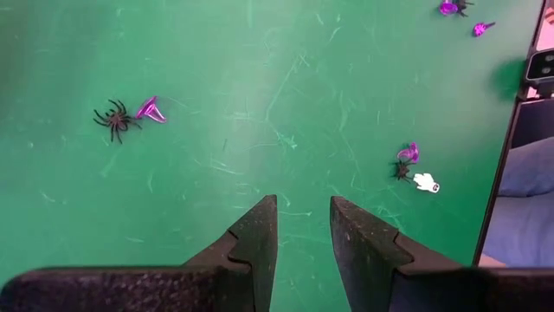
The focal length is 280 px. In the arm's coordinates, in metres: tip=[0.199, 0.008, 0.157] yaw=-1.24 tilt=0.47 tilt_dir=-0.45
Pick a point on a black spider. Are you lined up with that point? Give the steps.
Black spider: pixel (116, 120)
Spot straight below the gripper: (232, 176)
Offset right in the image ≈ -0.095 m
Offset up in the image ≈ 0.049 m
Image right, in the arm's axes = (cos(yaw), sin(yaw)) = (cos(-1.24), sin(-1.24)) = (0.325, -0.946)
Image up, in the arm's axes = (-sin(yaw), cos(yaw)) = (0.946, 0.325)
Move = offset right · image right + offset up · image up = -0.095 · (0.325, -0.946) + 0.049 · (0.946, 0.325) = (0.015, 0.106) m
Target = tip + move = (0.199, 0.008) + (0.015, 0.106) = (0.214, 0.114) m
Length of the move = √(0.015² + 0.106²) = 0.107 m
Lined up (within 0.02 m)? 0.107 ≥ 0.02, so no
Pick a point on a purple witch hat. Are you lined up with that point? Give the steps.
Purple witch hat: pixel (149, 109)
Spot straight below the gripper: (232, 176)
Offset right in the image ≈ -0.071 m
Offset up in the image ≈ 0.058 m
Image right, in the arm's axes = (cos(yaw), sin(yaw)) = (cos(-1.24), sin(-1.24)) = (0.325, -0.946)
Image up, in the arm's axes = (-sin(yaw), cos(yaw)) = (0.946, 0.325)
Move = offset right · image right + offset up · image up = -0.071 · (0.325, -0.946) + 0.058 · (0.946, 0.325) = (0.032, 0.086) m
Target = tip + move = (0.199, 0.008) + (0.032, 0.086) = (0.231, 0.094) m
Length of the move = √(0.032² + 0.086²) = 0.092 m
Lined up (within 0.02 m)? 0.092 ≥ 0.02, so no
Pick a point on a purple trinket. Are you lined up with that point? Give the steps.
Purple trinket: pixel (479, 29)
Spot straight below the gripper: (232, 176)
Offset right in the image ≈ 0.325 m
Offset up in the image ≈ 0.182 m
Image right, in the arm's axes = (cos(yaw), sin(yaw)) = (cos(-1.24), sin(-1.24)) = (0.325, -0.946)
Image up, in the arm's axes = (-sin(yaw), cos(yaw)) = (0.946, 0.325)
Move = offset right · image right + offset up · image up = 0.325 · (0.325, -0.946) + 0.182 · (0.946, 0.325) = (0.278, -0.248) m
Target = tip + move = (0.199, 0.008) + (0.278, -0.248) = (0.477, -0.240) m
Length of the move = √(0.278² + (-0.248)²) = 0.373 m
Lined up (within 0.02 m)? 0.373 ≥ 0.02, so no
